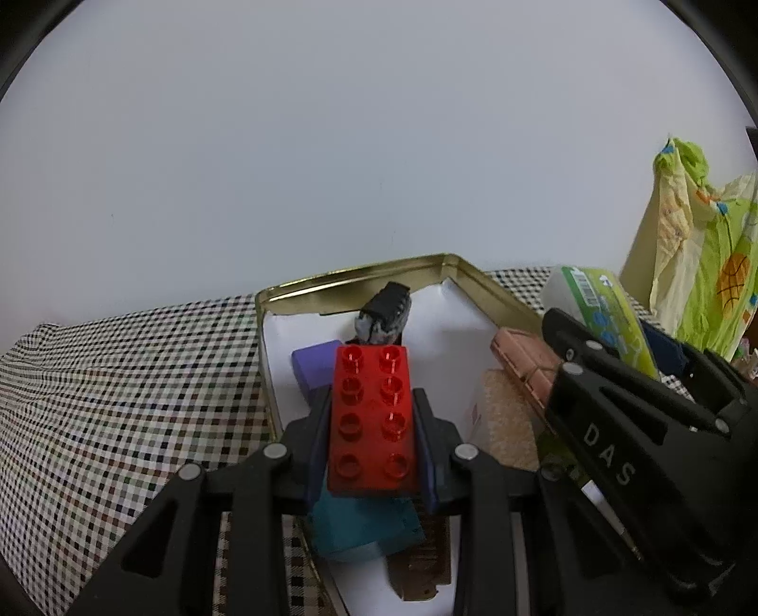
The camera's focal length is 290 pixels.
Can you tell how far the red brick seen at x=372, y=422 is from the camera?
10 centimetres.

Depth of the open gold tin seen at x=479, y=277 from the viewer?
25 centimetres.

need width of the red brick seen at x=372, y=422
3 centimetres.

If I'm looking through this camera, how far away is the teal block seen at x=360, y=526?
9 centimetres.

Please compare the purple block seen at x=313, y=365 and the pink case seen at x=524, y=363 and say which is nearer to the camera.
The pink case.

